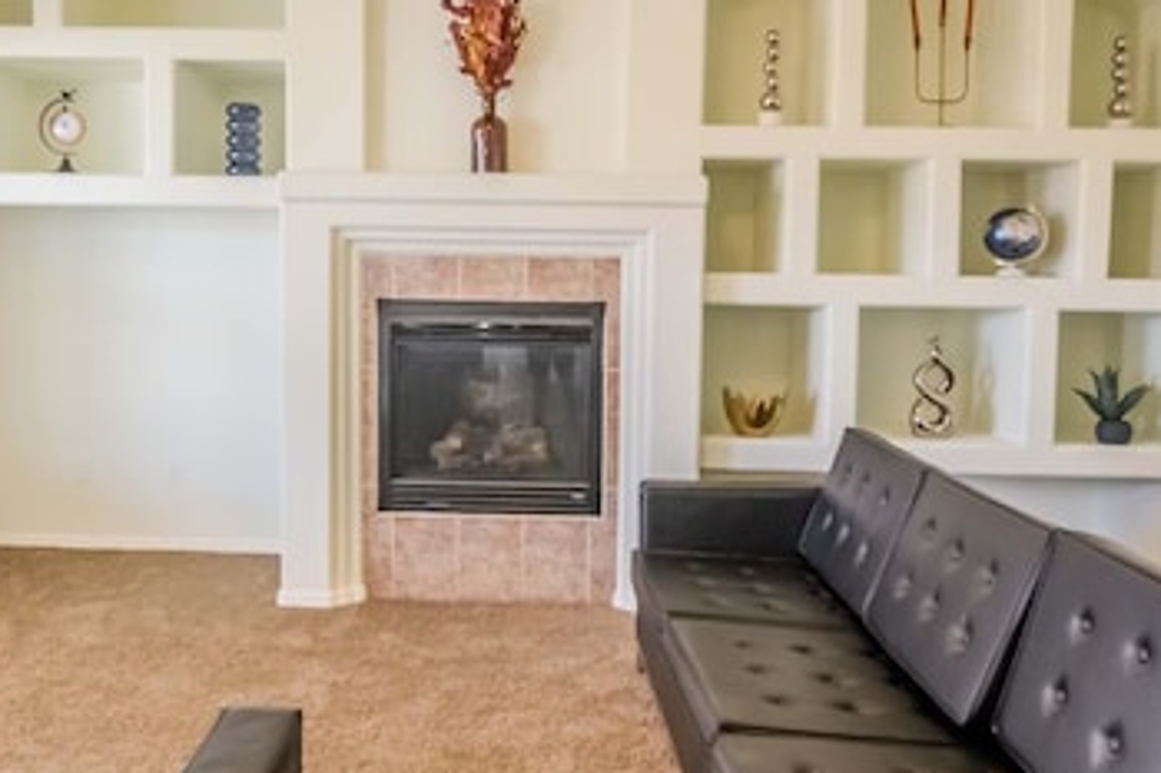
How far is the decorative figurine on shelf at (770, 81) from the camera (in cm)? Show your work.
Opposite edges: (768, 28), (771, 124)
True span ≈ 38.8 cm
Apparent span = √((771 - 768)² + (124 - 28)²) = 96 px
Focal length ≈ 950 px
Distance = focal length · true span / apparent span = 950 · 38.8 / 96 = 384.0 cm
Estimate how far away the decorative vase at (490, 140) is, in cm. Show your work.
Opposite edges: (489, 97), (490, 174)
True span ≈ 29.0 cm
Apparent span = √((490 - 489)² + (174 - 97)²) = 77 px
Distance = focal length · true span / apparent span = 950 · 29.0 / 77 = 357.8 cm
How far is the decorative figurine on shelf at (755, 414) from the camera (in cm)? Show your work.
Opposite edges: (722, 401), (788, 401)
True span ≈ 26.3 cm
Apparent span = 788 - 722 = 66 px
Distance = focal length · true span / apparent span = 950 · 26.3 / 66 = 378.6 cm
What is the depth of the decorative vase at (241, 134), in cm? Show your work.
Opposite edges: (243, 101), (243, 176)
True span ≈ 30.9 cm
Apparent span = 176 - 101 = 75 px
Distance = focal length · true span / apparent span = 950 · 30.9 / 75 = 391.4 cm
